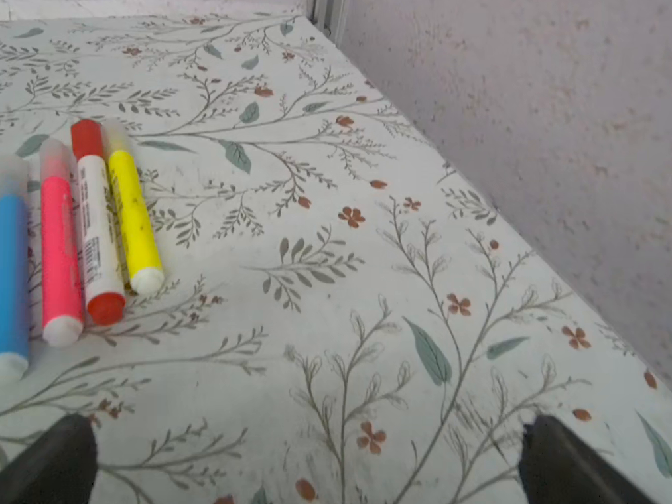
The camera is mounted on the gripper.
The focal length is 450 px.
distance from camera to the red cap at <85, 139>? Approx. 26.2 cm.
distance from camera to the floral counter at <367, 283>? Approx. 24.8 cm.
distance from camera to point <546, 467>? Approx. 9.5 cm.
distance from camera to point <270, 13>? Approx. 47.1 cm.
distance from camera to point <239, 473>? Approx. 17.9 cm.
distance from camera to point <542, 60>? Approx. 31.0 cm.
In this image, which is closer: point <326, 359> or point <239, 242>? Point <326, 359>.
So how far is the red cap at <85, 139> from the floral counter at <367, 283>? Approx. 19.1 cm.
